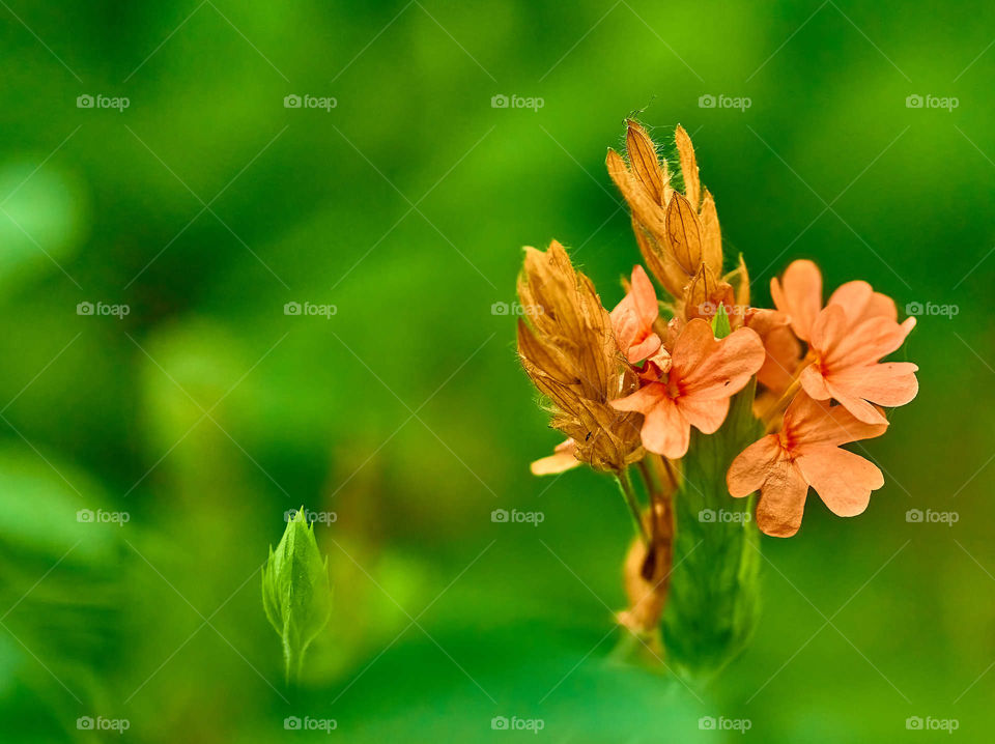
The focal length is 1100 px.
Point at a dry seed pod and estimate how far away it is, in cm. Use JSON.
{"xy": [576, 360], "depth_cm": 19.6}
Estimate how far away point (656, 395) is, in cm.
19.5
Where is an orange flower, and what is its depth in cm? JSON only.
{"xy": [847, 342], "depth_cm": 20.6}
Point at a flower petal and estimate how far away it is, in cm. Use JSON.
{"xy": [824, 425], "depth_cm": 20.2}
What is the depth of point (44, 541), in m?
0.256
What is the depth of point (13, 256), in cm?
27.6
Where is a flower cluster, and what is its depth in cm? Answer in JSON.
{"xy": [705, 365], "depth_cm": 19.5}
